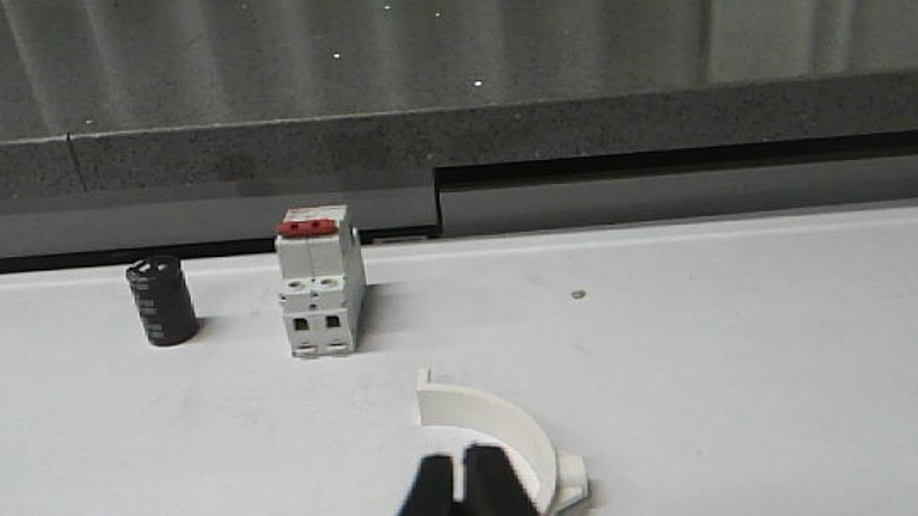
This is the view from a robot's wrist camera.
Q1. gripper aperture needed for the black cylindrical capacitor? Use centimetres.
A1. 2.8cm

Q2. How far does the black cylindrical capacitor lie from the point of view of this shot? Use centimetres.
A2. 47.8cm

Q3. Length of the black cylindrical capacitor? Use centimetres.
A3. 5.2cm

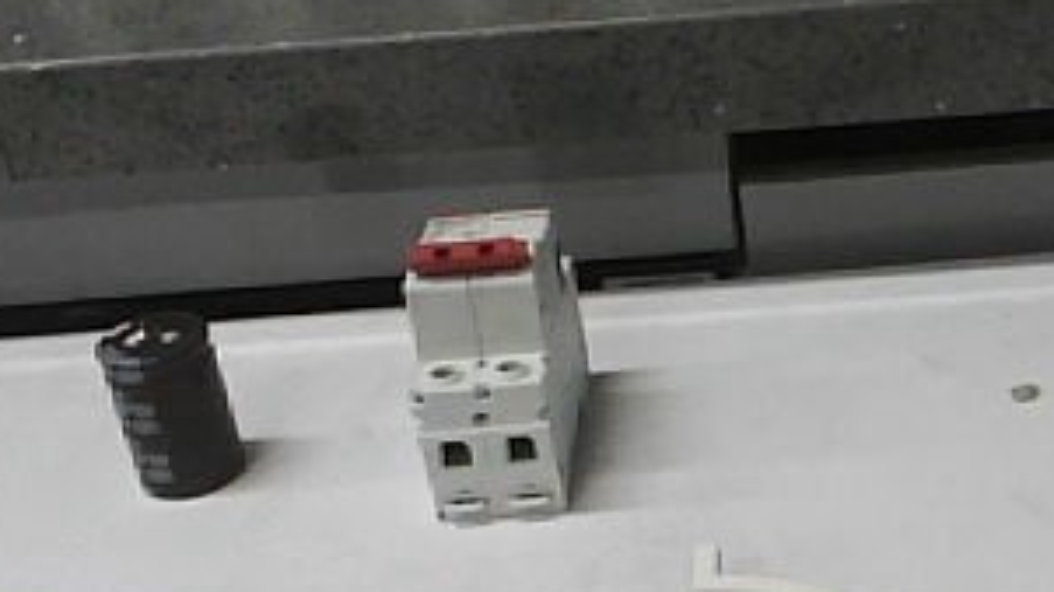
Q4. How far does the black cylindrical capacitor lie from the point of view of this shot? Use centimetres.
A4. 47.8cm

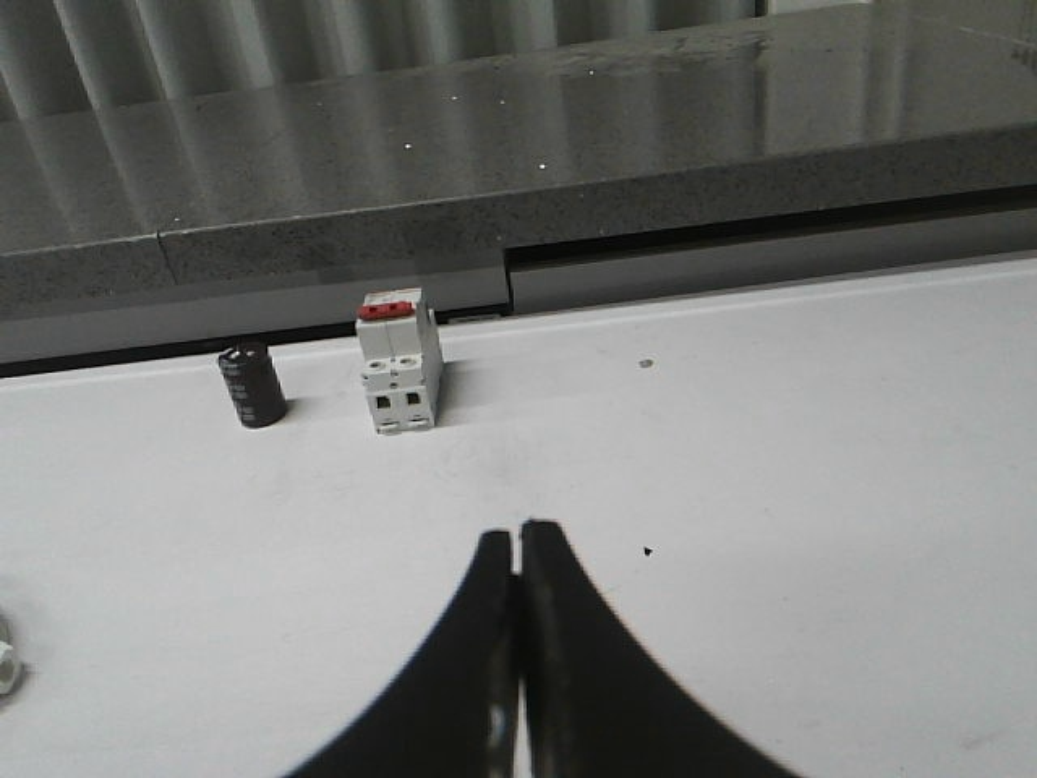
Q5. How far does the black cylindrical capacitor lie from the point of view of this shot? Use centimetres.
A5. 47.8cm

